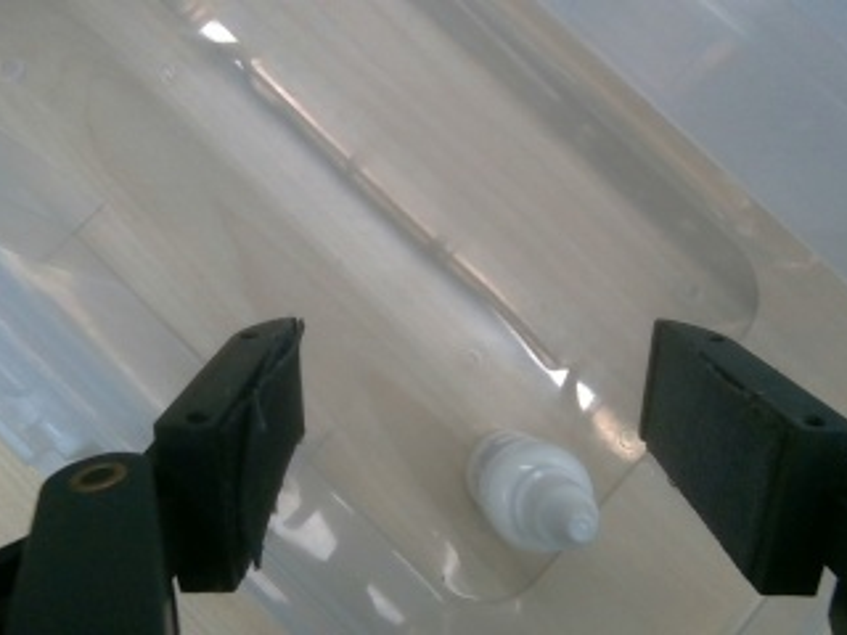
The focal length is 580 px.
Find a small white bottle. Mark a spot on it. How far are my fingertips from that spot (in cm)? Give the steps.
Where the fingertips would meet: pixel (464, 361), depth ≈ 11.2 cm
Small white bottle: pixel (530, 490), depth ≈ 14.7 cm
Forward = object depth - fingertip depth = 14.7 - 11.2 = 3.5 cm
Right of the fingertips ≈ 2.0 cm
Down from the fingertips ≈ 3.6 cm
Total distance = sqrt(forward^2 + right^2 + down^2) = sqrt(3.5^2 + 2.0^2 + 3.6^2) = 5.4 cm
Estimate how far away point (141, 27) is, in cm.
22.3
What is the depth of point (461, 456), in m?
0.217
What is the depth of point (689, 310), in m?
0.228
